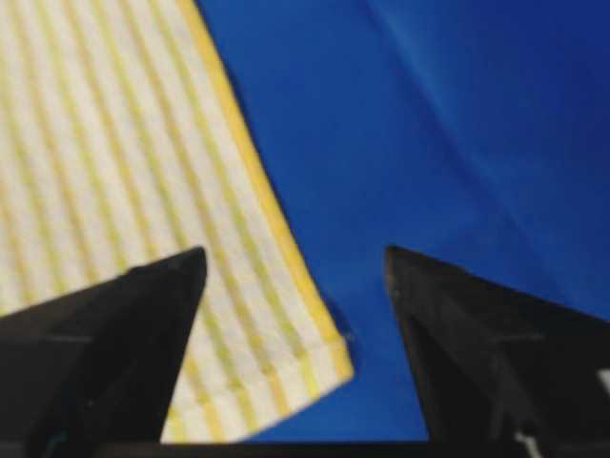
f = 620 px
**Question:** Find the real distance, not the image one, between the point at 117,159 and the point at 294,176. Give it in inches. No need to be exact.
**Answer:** 3 inches

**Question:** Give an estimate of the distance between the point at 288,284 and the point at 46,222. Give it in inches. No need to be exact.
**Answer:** 4 inches

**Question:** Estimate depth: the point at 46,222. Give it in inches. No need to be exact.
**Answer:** 10 inches

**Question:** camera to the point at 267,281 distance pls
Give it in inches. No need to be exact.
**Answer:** 10 inches

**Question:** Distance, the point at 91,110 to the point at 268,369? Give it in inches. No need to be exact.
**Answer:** 6 inches

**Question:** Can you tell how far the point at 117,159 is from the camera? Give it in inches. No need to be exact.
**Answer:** 11 inches

